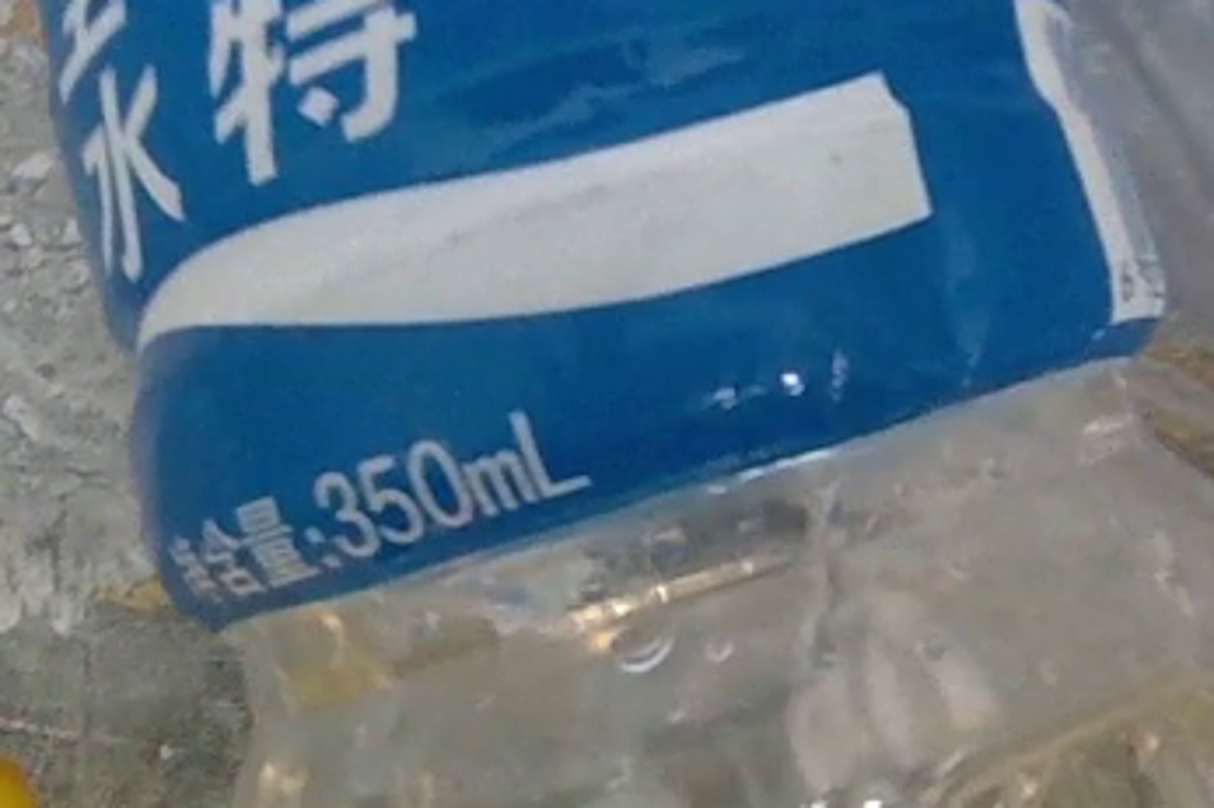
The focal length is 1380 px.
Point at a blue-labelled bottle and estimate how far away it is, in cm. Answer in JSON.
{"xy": [729, 302], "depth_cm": 6.0}
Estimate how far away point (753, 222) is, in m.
0.06
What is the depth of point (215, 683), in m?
0.12
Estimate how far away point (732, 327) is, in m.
0.06
